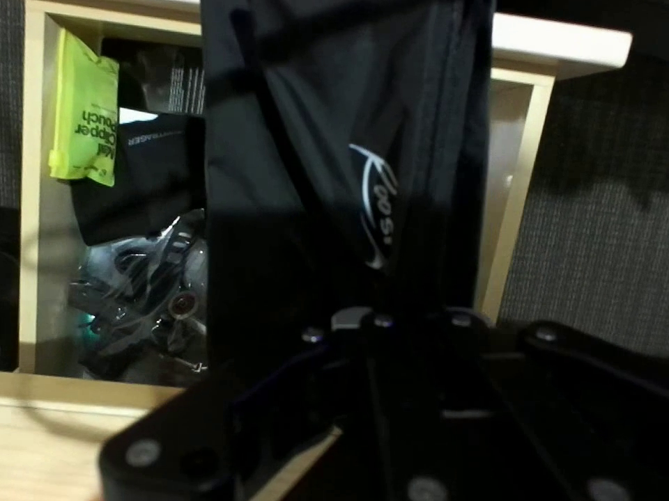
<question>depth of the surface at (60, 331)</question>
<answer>Roughly 386 millimetres.</answer>
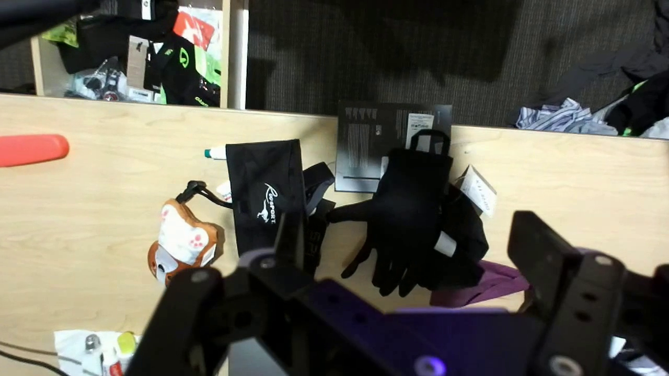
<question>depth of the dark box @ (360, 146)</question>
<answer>Roughly 534 millimetres.</answer>
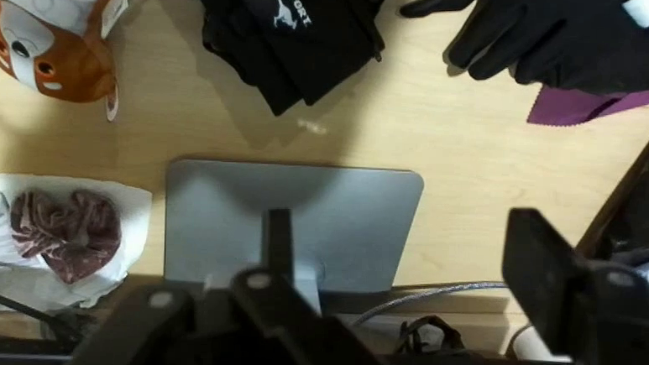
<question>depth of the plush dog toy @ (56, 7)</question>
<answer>Roughly 384 millimetres.</answer>
